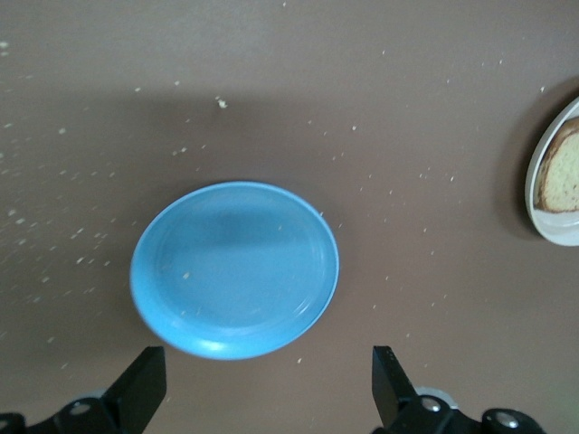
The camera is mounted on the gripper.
Say whether the bread located at column 561, row 172 is less than 70 cm from the pincer tips.
Answer:
yes
How far left or right of the fingertips is the blue plate located at column 235, row 269? Reply in plain English.
Answer:
My estimate is 4.7 cm to the left.
How far must I push the gripper forward so the fingertips line up with the blue plate located at column 235, row 269? Reply in plain English.
Answer:
Approx. 18.9 cm.
